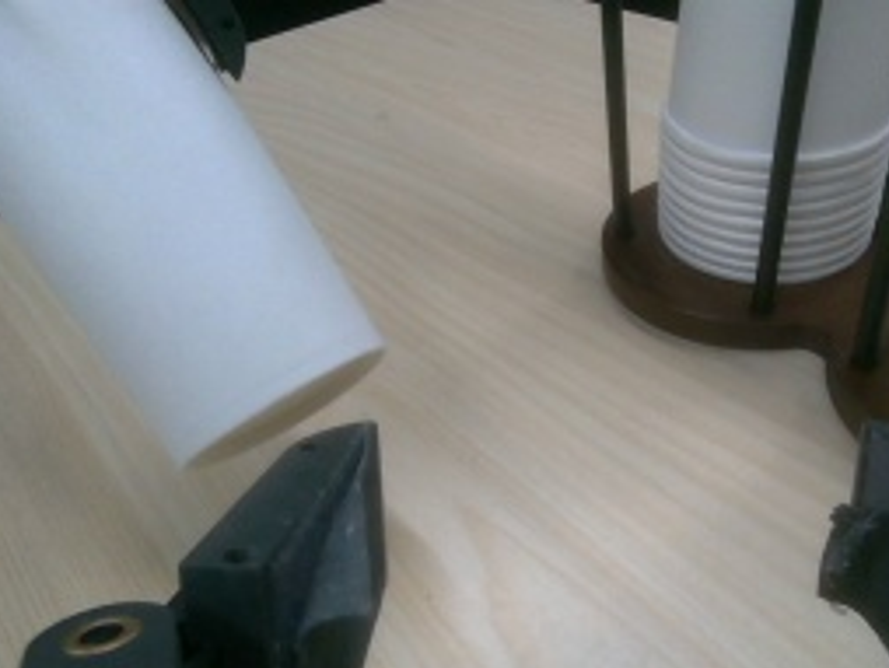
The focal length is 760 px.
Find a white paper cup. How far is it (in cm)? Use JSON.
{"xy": [71, 96], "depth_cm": 13.8}
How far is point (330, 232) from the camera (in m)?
0.32
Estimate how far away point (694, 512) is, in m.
0.20
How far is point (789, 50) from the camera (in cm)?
19.1
